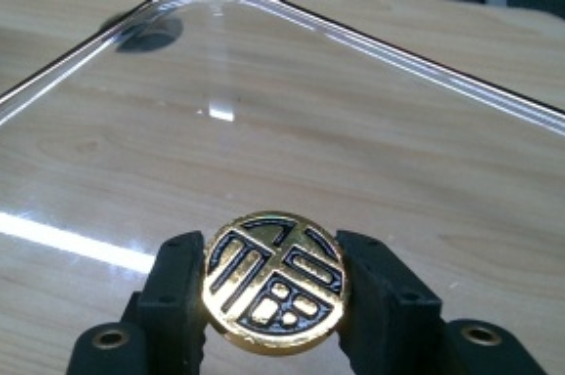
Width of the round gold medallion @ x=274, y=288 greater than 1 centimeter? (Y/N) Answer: Y
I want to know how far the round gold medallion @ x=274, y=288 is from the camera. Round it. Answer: 9 centimeters
